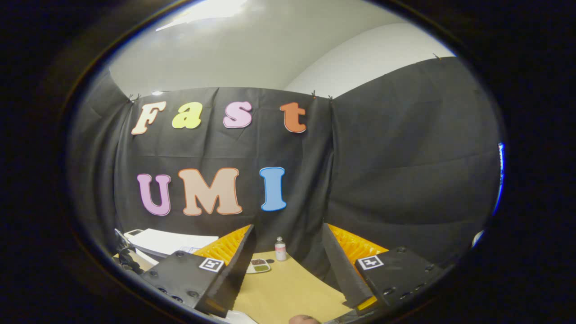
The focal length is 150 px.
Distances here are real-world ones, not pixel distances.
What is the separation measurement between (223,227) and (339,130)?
3.626ft

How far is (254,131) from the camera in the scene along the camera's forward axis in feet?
3.01

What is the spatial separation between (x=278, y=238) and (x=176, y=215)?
0.65m

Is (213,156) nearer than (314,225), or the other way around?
(213,156)

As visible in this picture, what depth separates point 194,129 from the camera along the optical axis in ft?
2.50

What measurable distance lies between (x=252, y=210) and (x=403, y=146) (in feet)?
3.17

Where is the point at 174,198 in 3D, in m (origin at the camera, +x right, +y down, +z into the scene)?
(-0.693, 0.231, 0.646)

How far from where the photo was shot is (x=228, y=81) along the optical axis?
2.01 m

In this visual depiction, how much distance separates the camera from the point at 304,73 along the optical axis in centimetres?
187.5

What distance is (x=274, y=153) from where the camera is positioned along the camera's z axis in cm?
94.4

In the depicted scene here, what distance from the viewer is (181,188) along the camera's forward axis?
0.69 meters

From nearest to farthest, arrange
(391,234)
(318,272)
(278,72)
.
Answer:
(391,234) → (318,272) → (278,72)

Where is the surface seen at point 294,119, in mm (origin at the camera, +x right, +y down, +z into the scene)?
(43, -388, 1019)

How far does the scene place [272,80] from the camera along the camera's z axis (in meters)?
2.21

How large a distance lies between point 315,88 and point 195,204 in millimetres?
1857

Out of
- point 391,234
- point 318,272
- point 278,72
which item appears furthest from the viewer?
point 278,72

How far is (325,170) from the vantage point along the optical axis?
1.05 meters

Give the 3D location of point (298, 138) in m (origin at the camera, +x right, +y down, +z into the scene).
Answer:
(0.071, -0.218, 1.020)

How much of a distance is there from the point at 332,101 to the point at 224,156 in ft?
3.34

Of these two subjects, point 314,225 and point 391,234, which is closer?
point 391,234

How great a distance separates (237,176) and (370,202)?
0.81 meters

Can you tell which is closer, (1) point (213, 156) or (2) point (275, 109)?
(1) point (213, 156)

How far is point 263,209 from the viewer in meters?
0.86
